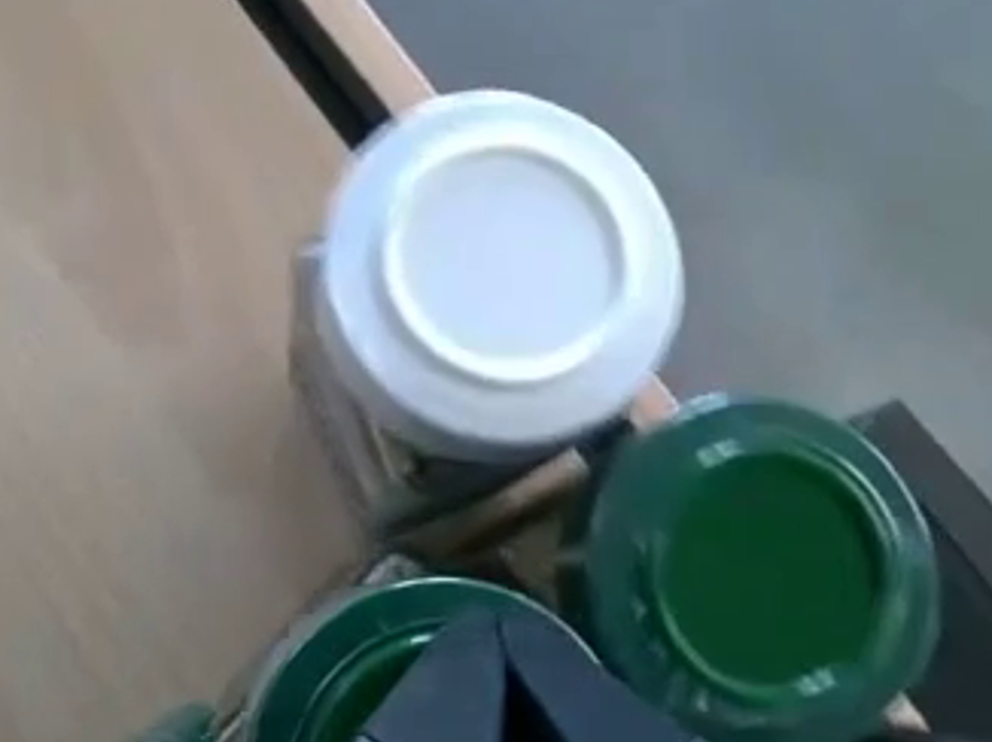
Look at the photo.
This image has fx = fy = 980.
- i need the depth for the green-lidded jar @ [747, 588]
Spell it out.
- Five inches
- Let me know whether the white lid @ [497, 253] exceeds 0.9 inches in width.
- Yes
